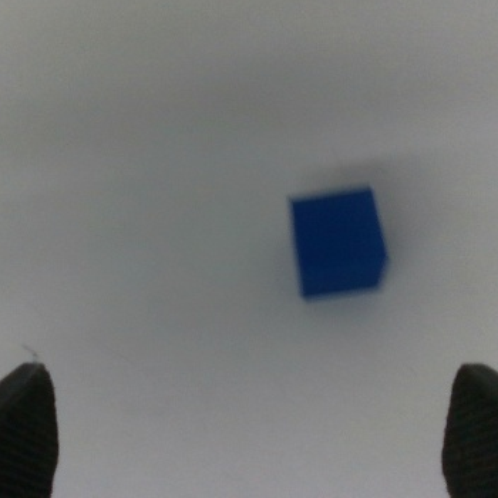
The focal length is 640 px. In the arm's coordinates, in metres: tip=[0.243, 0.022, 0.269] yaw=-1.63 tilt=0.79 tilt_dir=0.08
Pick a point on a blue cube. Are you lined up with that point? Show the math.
Blue cube: at (339, 244)
Where the gripper would land if it went straight down: (291, 495)
Error right in the picture ~ 0.033 m
Error up in the picture ~ 0.126 m
Picture right, in the arm's axes = (cos(yaw), sin(yaw)) = (cos(-1.63), sin(-1.63)) = (-0.059, -0.998)
Picture up, in the arm's axes = (-sin(yaw), cos(yaw)) = (0.998, -0.059)
Move = error right * picture right + error up * picture up = 0.033 * (-0.059, -0.998) + 0.126 * (0.998, -0.059) = (0.124, -0.040) m
New position = tip + move = (0.243, 0.022) + (0.124, -0.040) = (0.367, -0.018) m
Distance to move = sqrt(0.124**2 + (-0.040)**2) = 0.130 m
Lined up (within 0.02 m)? 0.130 >= 0.02, so no
